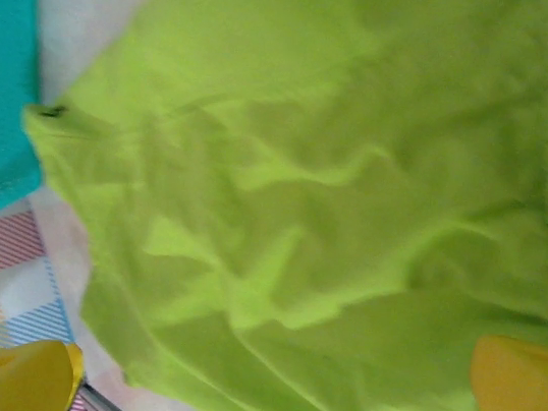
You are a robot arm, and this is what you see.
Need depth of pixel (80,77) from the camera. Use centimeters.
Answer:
It's roughly 35.0 cm from the lens.
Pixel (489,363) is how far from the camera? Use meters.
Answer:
Pixel (489,363) sits about 0.086 m away.
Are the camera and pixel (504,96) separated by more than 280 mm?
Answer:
no
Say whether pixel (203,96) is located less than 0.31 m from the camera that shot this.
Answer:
yes
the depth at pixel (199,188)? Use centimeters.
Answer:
It's about 22.3 cm away.
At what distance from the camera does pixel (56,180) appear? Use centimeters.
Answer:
39.9 cm, roughly.
